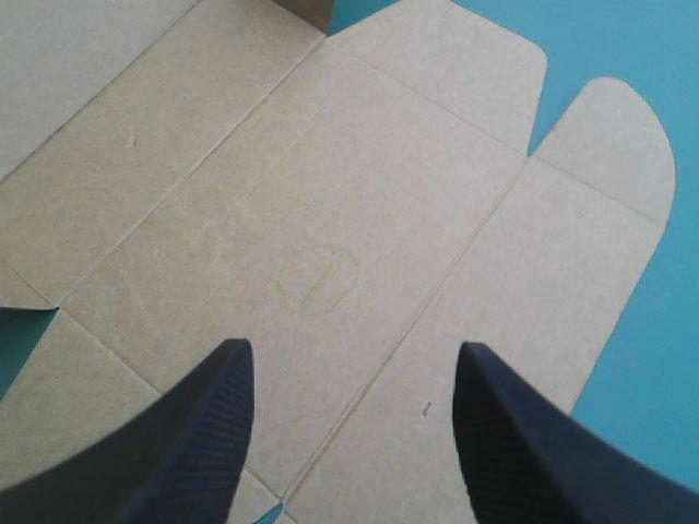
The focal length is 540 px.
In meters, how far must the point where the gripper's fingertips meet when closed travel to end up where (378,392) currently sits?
0.20

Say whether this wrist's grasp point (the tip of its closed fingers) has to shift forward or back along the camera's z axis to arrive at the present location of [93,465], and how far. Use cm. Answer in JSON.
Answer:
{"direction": "back", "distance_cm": 5.1}

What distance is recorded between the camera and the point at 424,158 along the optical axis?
39.2 centimetres

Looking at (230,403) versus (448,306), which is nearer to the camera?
(230,403)

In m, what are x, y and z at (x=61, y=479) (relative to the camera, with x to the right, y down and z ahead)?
(-0.036, 0.030, 0.068)

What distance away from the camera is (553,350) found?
12.91 inches

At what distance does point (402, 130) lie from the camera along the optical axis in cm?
40.3

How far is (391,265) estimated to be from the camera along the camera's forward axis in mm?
352

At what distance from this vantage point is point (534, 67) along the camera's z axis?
17.13 inches

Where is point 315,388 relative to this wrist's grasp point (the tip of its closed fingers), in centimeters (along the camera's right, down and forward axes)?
(-2.1, 5.6, 19.2)

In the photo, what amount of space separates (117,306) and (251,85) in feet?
0.64

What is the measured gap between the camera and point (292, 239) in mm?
358

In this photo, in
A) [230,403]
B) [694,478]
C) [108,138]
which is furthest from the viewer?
[108,138]

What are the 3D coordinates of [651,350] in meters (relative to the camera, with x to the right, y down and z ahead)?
(0.183, 0.069, 0.328)

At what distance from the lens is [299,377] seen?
1.040 ft

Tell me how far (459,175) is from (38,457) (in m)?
0.31

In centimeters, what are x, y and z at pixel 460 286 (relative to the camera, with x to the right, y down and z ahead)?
(7.2, 3.2, 34.6)

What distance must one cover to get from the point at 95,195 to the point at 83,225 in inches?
0.92

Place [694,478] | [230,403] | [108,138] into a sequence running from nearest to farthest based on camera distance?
[230,403] < [694,478] < [108,138]

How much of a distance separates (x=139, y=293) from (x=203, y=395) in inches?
10.56

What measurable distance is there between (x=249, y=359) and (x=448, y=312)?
23.9cm

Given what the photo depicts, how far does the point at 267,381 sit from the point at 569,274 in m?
0.20

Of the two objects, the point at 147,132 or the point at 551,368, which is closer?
the point at 551,368

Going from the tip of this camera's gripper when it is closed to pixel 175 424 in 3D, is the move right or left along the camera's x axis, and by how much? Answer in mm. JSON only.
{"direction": "left", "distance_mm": 28}

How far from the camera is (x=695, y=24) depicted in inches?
18.00

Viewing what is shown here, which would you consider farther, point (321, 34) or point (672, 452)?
point (321, 34)

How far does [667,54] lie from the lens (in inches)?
17.40
